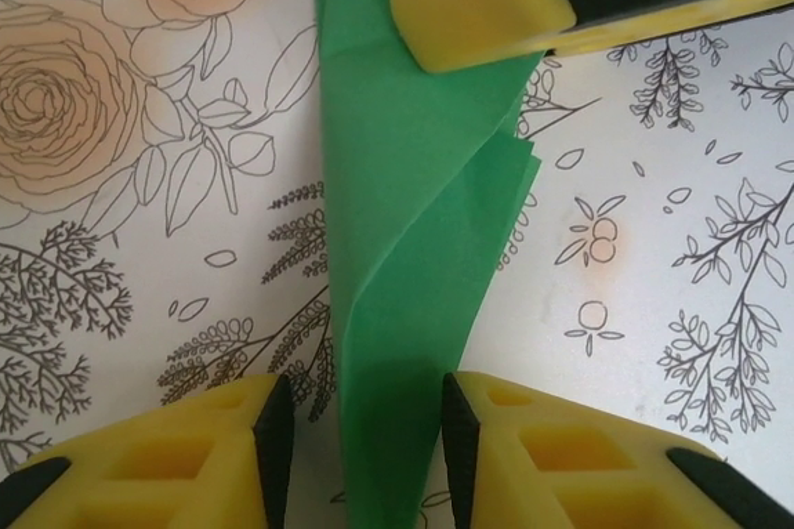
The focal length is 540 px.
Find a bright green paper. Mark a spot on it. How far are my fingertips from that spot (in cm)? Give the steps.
Where the fingertips would meet: at (367, 395), depth ≈ 9.4 cm
Bright green paper: at (416, 185), depth ≈ 9.7 cm
Ahead = object depth − fingertip depth = 9.7 − 9.4 = 0.3 cm
Right of the fingertips ≈ 0.9 cm
Down from the fingertips ≈ -3.7 cm
Straight-line distance = √(ahead² + right² + down²) = √(0.3² + 0.9² + (-3.7)²) = 3.8 cm
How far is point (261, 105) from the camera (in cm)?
10.4
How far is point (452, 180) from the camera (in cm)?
10.3
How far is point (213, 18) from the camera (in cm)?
10.7
